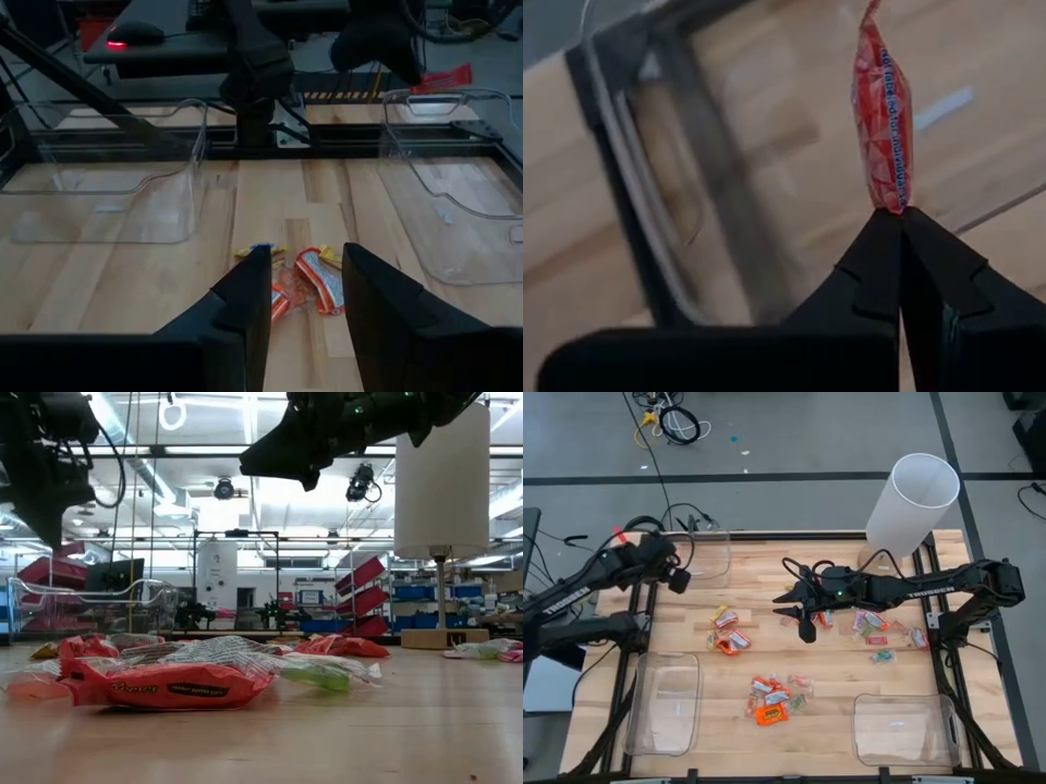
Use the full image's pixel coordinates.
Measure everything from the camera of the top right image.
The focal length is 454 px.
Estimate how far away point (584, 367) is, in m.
0.036
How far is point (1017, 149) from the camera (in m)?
0.252
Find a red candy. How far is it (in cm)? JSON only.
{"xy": [880, 107], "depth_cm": 10.3}
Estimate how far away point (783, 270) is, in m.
0.264
